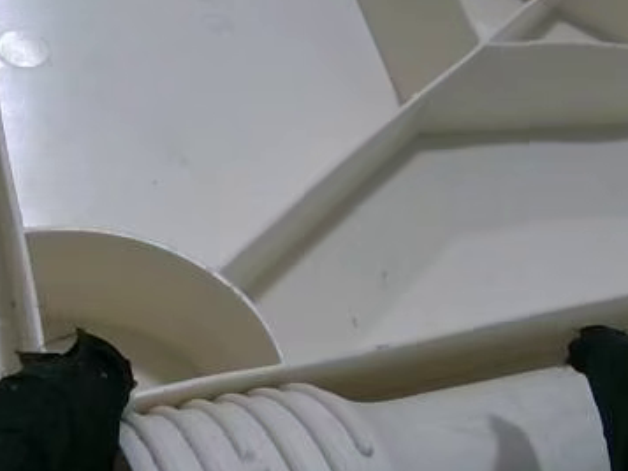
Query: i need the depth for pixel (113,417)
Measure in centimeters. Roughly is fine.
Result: Approx. 9 cm
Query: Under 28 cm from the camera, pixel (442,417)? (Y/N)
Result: Y
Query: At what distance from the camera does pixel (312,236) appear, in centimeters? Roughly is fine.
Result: Approx. 18 cm
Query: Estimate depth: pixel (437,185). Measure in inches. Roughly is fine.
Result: Approx. 8 in
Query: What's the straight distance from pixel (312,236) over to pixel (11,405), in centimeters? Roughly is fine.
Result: Approx. 12 cm
